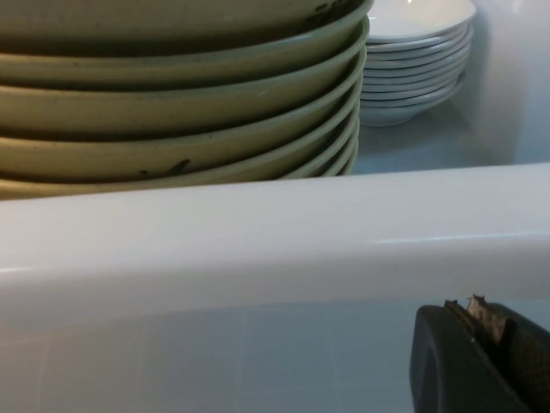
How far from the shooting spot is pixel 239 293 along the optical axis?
12.0 centimetres

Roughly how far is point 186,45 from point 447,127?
33.0cm

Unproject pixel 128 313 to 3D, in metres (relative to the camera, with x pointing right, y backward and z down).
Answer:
(-0.035, -0.122, 0.025)

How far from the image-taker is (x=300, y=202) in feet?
0.418

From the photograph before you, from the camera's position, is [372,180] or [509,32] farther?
[509,32]

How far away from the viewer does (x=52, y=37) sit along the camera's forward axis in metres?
0.140

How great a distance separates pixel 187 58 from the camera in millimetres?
148

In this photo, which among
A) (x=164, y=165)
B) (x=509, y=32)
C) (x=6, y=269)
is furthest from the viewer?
(x=509, y=32)

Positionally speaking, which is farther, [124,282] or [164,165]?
[164,165]

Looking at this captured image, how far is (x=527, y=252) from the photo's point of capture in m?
0.117

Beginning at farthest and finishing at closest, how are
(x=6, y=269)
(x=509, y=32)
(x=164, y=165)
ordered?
1. (x=509, y=32)
2. (x=164, y=165)
3. (x=6, y=269)

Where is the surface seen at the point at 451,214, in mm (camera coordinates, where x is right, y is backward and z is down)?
(41, -123, 2)

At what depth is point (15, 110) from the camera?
0.149 metres

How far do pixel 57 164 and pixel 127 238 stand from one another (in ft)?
0.168

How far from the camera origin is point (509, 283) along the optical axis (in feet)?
0.399

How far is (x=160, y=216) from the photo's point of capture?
12.6cm

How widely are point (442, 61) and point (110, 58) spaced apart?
301 mm

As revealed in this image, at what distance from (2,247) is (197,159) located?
65 millimetres

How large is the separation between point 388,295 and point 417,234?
1.6 centimetres

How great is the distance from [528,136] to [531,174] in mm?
237

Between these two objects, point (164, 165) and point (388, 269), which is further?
point (164, 165)

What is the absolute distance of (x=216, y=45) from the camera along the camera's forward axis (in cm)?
15.2

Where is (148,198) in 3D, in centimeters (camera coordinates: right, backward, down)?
(-3.2, -13.1, -0.2)
